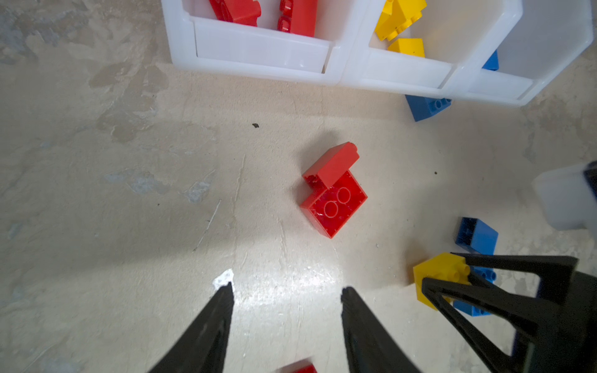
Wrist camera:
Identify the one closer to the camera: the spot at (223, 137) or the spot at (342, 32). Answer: spot at (342, 32)
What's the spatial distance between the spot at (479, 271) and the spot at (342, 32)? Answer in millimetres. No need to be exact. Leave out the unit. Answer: 252
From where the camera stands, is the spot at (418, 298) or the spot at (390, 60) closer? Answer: spot at (390, 60)
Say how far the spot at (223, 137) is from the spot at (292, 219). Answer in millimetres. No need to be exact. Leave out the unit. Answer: 85
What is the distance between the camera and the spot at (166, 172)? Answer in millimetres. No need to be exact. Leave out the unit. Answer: 155
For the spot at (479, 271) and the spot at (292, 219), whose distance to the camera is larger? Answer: spot at (479, 271)
